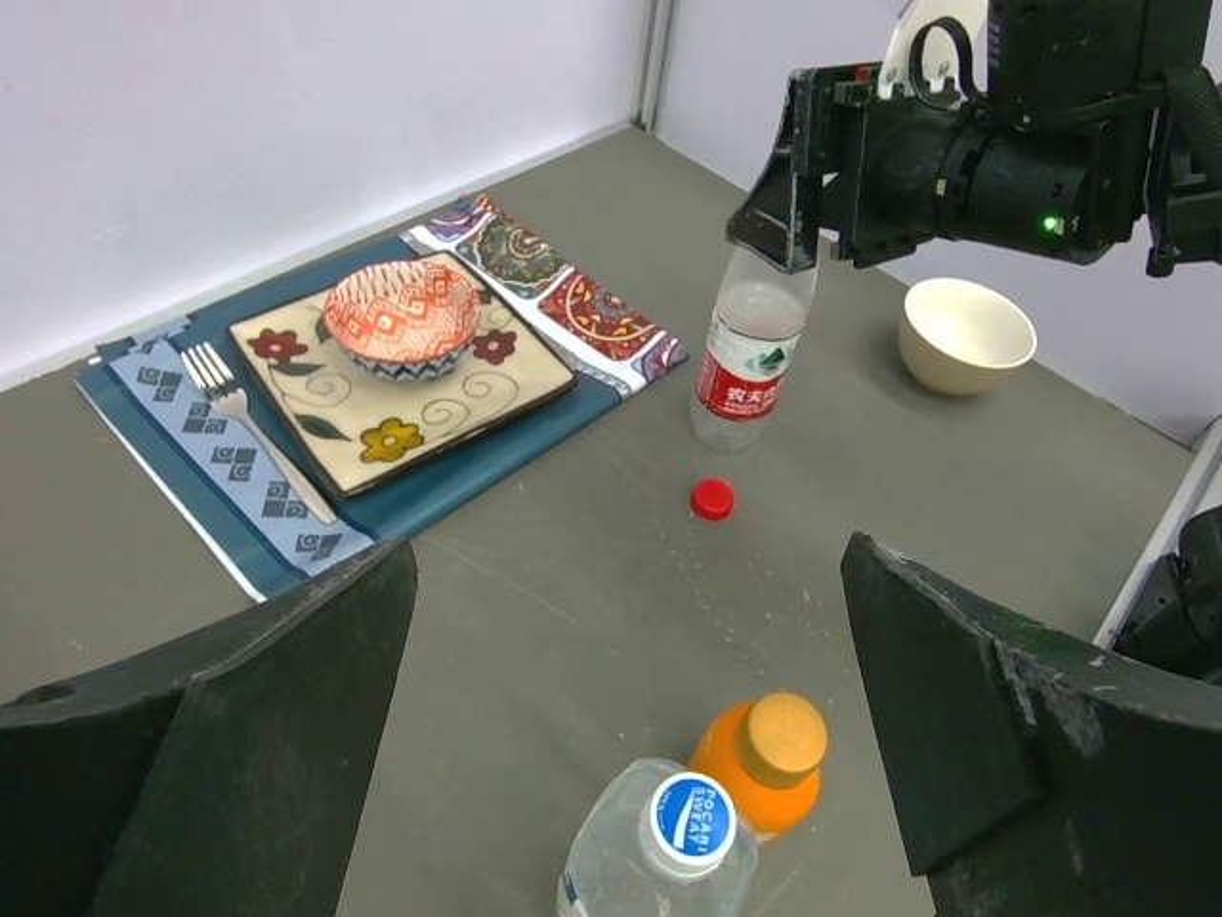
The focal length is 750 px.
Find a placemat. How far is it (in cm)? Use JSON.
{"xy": [201, 457], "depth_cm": 54.4}
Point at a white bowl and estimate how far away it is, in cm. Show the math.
Position in the image: (965, 335)
Edges: (900, 337), (1035, 337)
Size in the image = 1035 - 900 = 135 px
Actual size ≈ 11.8 cm
Distance from the camera = focal length * actual size / size in the image = 750 * 11.8 / 135 = 65.6 cm
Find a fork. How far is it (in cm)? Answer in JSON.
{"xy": [214, 381], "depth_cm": 57.9}
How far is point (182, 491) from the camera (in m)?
0.523
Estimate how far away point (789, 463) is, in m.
0.607
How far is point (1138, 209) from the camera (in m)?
0.296
